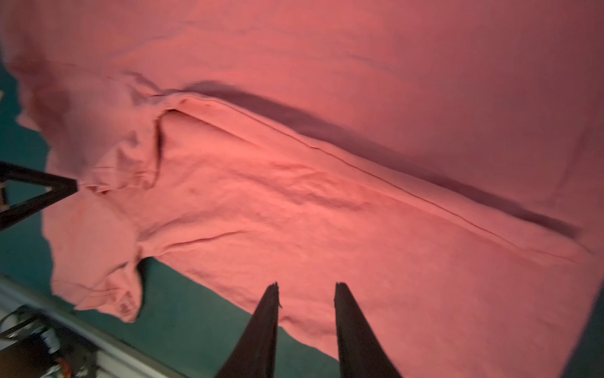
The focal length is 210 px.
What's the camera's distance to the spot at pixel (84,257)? Close to 314 millimeters.
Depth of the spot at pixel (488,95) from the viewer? Maybe 157 millimeters.
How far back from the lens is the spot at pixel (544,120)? Close to 149 millimeters.
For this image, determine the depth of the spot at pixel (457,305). About 172 millimeters from the camera.
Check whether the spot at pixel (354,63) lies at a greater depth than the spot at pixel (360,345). Yep.
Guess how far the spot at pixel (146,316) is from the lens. It's 287 millimeters away.
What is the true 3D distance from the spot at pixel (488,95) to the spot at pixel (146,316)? 439 millimeters
